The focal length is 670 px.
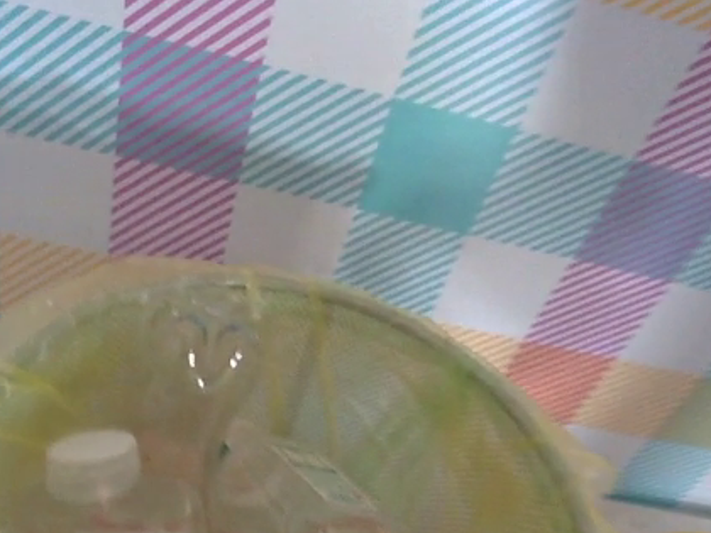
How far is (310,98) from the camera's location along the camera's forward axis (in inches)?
17.51

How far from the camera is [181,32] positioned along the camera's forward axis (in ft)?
1.364

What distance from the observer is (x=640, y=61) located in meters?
0.440

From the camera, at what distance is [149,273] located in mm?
317

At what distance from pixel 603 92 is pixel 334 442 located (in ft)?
0.935

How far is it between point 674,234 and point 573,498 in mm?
295

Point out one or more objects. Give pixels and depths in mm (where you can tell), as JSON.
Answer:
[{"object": "white-capped bottle", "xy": [97, 488], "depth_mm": 271}, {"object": "clear crushed bottle", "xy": [307, 530]}]

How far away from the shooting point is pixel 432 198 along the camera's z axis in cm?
49.2

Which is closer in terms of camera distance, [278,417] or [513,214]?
[278,417]

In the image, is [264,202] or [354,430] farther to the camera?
[264,202]

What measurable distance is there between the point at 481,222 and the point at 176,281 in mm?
259

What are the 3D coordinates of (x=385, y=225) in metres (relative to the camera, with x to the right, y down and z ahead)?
(0.021, -0.030, 0.505)

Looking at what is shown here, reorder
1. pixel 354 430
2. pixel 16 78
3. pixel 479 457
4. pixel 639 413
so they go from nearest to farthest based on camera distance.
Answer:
pixel 479 457 < pixel 354 430 < pixel 16 78 < pixel 639 413

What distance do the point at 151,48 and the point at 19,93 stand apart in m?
0.097

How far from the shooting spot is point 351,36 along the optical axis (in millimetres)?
423

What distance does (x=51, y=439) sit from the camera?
28.3cm

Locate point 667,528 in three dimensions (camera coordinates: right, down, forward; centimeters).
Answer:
(32.0, 26.9, 67.7)

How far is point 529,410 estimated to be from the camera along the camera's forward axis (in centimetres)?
32.7
